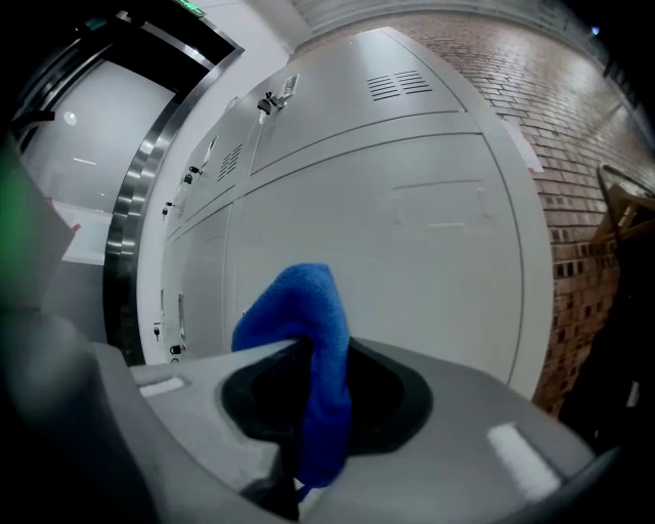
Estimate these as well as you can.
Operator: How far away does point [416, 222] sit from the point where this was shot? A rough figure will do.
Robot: 4 inches
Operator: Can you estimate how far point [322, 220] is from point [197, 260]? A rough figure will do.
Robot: 11 inches
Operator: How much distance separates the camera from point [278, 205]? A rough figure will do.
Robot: 6 inches
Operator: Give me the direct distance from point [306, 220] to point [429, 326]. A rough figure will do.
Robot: 5 inches
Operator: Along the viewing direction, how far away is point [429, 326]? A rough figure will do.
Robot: 3 inches
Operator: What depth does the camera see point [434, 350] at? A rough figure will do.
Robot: 3 inches
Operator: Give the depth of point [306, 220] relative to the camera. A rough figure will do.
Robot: 5 inches
